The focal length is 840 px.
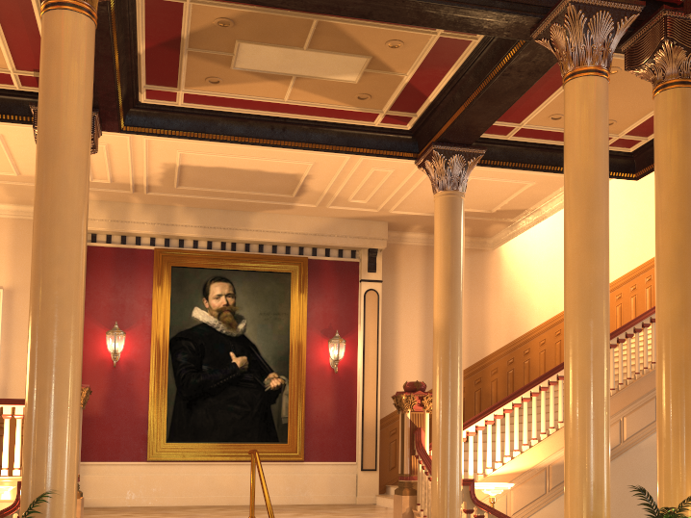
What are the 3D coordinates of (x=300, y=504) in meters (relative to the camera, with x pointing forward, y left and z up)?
(13.47, 0.69, -4.04)

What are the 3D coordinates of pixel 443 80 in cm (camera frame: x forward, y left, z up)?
(900, -98, 180)

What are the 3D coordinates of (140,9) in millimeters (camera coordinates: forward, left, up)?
(7697, 1793, 2110)

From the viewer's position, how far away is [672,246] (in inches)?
267

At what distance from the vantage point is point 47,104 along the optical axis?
19.3 feet

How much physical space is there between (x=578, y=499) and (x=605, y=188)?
2435mm

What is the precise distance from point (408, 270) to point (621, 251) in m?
4.30

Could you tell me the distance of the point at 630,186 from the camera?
54.2 ft

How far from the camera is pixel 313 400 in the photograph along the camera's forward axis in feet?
45.8

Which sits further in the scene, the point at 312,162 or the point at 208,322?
the point at 208,322

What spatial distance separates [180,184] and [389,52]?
519cm

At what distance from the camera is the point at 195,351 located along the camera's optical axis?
44.9 feet

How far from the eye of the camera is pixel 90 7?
242 inches

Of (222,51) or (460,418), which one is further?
(460,418)

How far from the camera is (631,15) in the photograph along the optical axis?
6928mm

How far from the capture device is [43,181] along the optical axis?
5750 millimetres

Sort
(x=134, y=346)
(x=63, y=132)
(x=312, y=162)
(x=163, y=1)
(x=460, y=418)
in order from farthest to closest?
1. (x=134, y=346)
2. (x=312, y=162)
3. (x=460, y=418)
4. (x=163, y=1)
5. (x=63, y=132)

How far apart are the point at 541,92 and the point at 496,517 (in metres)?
4.70

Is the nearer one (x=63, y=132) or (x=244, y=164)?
(x=63, y=132)

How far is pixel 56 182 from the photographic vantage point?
5738 millimetres

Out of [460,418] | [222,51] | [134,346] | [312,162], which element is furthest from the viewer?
[134,346]

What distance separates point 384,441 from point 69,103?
973cm

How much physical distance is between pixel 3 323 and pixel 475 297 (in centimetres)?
802
